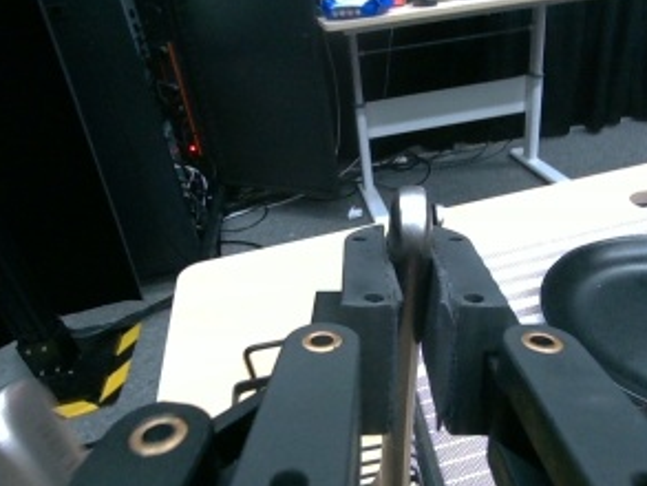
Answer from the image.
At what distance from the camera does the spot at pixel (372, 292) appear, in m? The camera is 0.08 m from the spot at pixel (372, 292).
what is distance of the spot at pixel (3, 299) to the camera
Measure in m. The spot at pixel (3, 299) sits about 1.21 m away.
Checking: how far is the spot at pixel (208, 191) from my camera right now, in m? Around 1.87 m.
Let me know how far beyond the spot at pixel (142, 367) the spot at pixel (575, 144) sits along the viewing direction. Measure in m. Something like 0.83 m.
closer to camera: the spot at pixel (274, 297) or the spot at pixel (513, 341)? The spot at pixel (513, 341) is in front.
